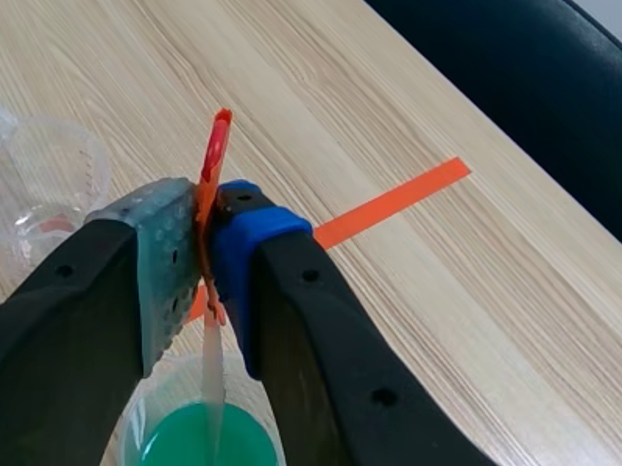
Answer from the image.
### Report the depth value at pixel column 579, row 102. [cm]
56.3

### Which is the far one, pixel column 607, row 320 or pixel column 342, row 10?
pixel column 342, row 10

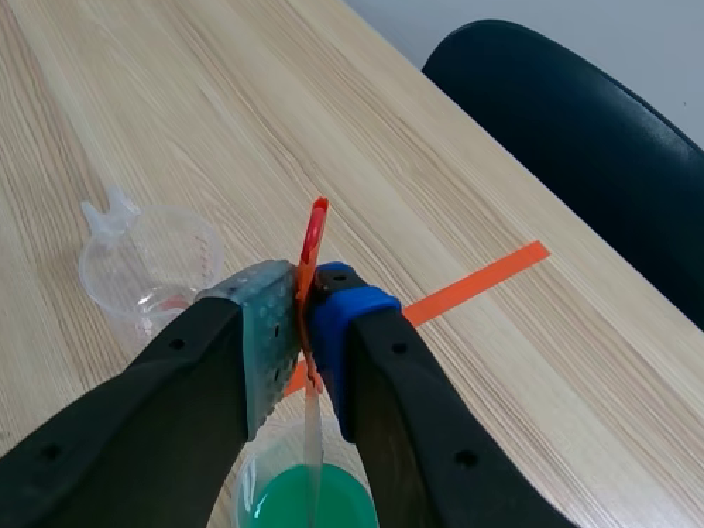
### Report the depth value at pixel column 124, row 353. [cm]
42.2

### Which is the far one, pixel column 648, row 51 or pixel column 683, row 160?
pixel column 648, row 51

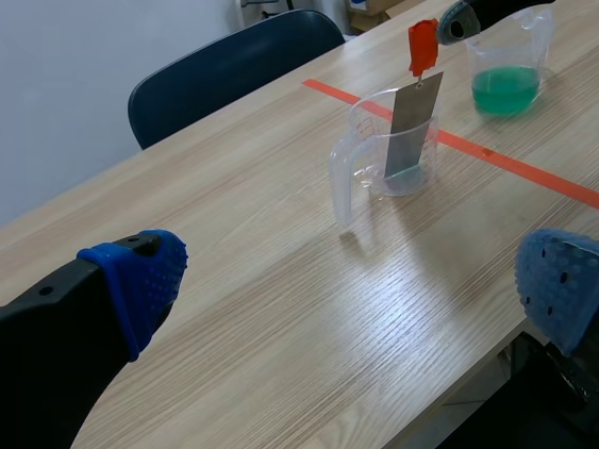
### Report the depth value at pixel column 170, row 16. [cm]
149.4

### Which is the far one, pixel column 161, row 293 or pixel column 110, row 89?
pixel column 110, row 89

